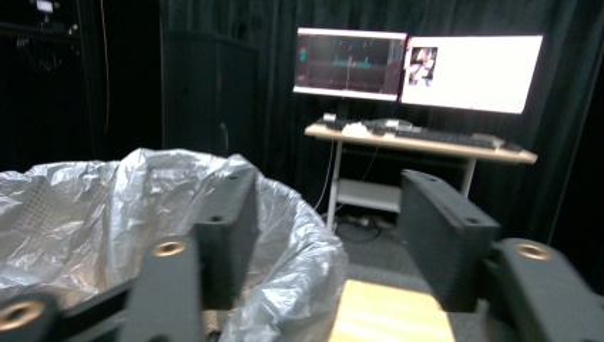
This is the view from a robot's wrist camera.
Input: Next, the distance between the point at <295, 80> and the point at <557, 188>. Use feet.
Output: Approximately 5.5 feet.
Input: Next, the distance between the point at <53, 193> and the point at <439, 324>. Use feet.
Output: Approximately 1.7 feet.
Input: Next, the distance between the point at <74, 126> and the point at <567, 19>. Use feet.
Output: Approximately 8.2 feet.
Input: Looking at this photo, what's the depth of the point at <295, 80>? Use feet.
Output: That's 6.0 feet.
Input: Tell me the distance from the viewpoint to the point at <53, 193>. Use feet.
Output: 0.8 feet from the camera.
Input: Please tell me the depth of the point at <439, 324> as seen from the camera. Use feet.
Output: I'd estimate 1.6 feet.
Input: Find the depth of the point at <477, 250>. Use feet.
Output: Estimated at 0.2 feet.
